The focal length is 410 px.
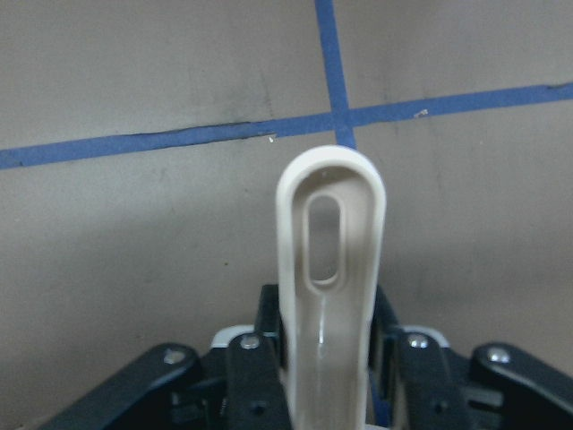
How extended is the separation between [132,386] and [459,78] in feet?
0.731

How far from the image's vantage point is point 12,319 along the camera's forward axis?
211 millimetres

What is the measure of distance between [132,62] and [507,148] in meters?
0.211

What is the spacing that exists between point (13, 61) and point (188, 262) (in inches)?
5.54

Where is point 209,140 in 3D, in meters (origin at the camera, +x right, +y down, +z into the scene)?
(-0.043, -0.039, 0.221)

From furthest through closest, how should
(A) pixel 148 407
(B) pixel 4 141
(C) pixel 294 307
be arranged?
(B) pixel 4 141 > (C) pixel 294 307 > (A) pixel 148 407

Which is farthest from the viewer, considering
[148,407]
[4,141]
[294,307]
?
[4,141]

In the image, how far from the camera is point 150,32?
0.732 feet

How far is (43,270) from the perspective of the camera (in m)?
0.213

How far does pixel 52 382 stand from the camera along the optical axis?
8.32 inches

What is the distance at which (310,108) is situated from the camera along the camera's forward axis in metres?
0.226

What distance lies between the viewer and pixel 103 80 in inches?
8.67

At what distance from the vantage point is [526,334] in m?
0.228

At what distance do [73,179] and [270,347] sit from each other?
163 millimetres

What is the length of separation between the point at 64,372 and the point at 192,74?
0.169 meters

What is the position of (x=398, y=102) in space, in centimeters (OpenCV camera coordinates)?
(6.0, -6.2, 22.9)

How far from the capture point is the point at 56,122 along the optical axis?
0.218 metres

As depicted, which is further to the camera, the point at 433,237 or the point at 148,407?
the point at 433,237

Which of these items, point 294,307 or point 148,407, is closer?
point 148,407

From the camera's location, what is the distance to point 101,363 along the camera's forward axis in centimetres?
21.3

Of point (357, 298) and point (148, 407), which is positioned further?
point (357, 298)

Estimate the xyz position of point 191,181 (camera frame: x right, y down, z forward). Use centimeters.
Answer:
(-5.3, -1.7, 22.1)

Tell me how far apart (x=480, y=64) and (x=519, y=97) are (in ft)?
0.096
